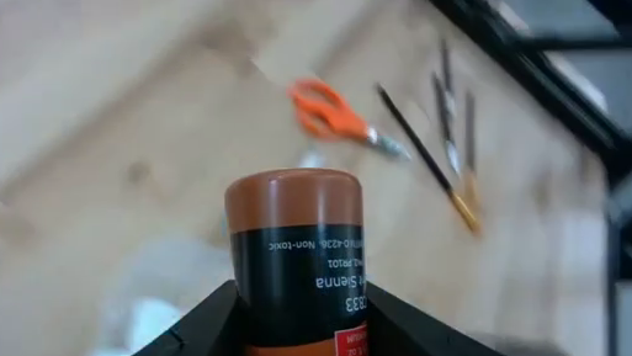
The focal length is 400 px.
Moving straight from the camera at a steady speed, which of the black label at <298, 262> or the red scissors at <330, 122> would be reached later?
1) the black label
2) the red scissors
2
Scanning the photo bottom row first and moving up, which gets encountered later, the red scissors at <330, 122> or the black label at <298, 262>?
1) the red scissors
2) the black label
1
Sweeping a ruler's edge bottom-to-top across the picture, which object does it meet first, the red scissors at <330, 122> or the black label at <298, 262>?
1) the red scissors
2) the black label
2
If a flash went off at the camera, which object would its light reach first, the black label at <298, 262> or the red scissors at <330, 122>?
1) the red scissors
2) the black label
2
